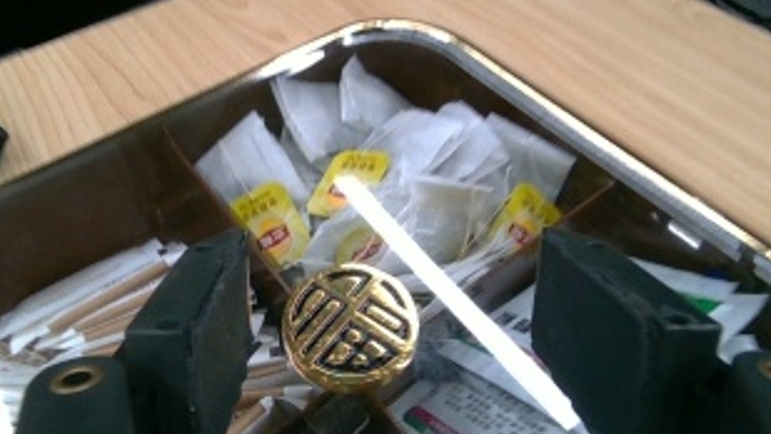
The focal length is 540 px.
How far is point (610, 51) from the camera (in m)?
0.331
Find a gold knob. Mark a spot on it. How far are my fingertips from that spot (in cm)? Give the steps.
Where the fingertips would meet: at (388, 260), depth ≈ 11.2 cm
Gold knob: at (353, 330), depth ≈ 13.1 cm
Ahead = object depth − fingertip depth = 13.1 − 11.2 = 1.9 cm
Right of the fingertips ≈ -0.7 cm
Down from the fingertips ≈ 1.8 cm
Distance = √(ahead² + right² + down²) = √(1.9² + (-0.7)² + 1.8²) = 2.7 cm
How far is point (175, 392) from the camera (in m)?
0.070
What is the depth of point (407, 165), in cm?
19.9
